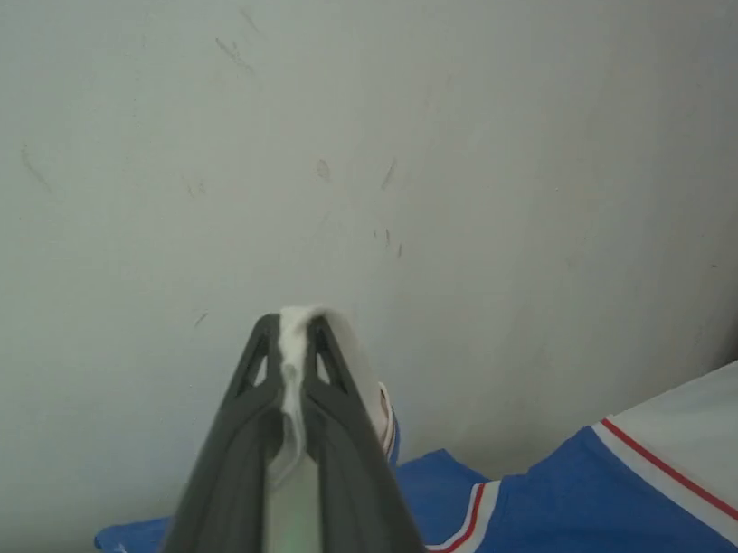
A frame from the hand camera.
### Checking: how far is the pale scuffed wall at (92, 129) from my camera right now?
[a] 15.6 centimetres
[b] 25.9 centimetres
b

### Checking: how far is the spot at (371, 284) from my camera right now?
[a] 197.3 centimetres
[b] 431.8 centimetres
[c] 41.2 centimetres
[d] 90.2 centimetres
c

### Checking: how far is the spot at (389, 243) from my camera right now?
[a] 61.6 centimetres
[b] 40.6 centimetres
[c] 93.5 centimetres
b

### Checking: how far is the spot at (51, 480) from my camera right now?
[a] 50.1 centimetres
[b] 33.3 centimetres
b

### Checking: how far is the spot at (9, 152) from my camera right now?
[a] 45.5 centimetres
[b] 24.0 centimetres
b

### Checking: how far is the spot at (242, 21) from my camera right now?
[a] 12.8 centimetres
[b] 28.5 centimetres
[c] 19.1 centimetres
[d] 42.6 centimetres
b

